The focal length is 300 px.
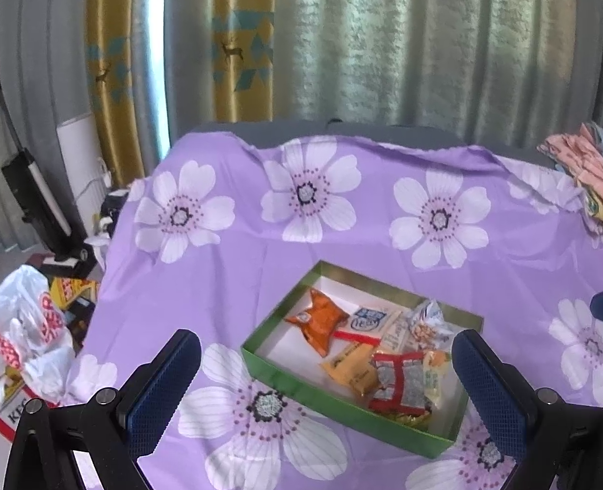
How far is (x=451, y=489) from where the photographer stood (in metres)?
0.228

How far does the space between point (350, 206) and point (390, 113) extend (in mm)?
507

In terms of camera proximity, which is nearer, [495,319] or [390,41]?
[495,319]

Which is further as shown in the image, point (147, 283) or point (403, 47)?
point (403, 47)

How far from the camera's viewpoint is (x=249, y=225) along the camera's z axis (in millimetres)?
663

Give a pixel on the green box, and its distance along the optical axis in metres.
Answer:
(330, 404), 0.301 metres

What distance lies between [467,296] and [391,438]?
30.8cm

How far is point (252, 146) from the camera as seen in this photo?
58.7 centimetres

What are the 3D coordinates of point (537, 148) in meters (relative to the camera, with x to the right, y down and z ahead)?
(0.708, -0.295, 0.676)

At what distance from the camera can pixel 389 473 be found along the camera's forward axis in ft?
0.860

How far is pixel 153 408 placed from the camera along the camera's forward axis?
0.073m

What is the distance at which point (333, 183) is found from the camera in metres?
0.621

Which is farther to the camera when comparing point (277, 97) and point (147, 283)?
point (277, 97)

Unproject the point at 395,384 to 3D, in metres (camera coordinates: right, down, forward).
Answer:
(0.102, 0.156, 0.298)

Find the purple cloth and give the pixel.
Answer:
(232, 267)

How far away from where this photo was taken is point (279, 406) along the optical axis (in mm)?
348

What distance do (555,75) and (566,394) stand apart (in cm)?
119.9

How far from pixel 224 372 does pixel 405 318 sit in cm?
27.6

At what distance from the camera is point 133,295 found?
1.597 feet
